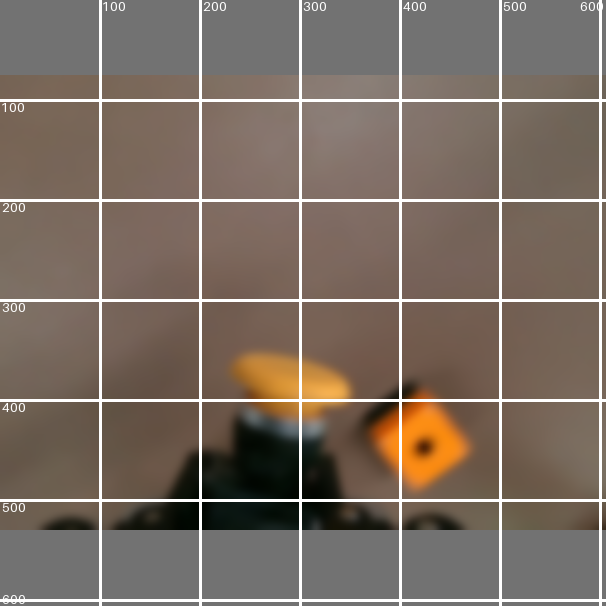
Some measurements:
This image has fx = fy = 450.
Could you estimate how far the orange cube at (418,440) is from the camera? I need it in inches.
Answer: 18.6
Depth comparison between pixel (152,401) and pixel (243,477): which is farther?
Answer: pixel (152,401)
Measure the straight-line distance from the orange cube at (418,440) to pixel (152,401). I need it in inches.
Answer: 11.5
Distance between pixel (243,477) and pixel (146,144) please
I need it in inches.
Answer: 15.3
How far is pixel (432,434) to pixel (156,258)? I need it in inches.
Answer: 13.5
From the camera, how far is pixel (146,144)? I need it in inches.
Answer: 17.2
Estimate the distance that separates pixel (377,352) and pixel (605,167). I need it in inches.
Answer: 12.5
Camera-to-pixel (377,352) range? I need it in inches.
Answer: 20.2
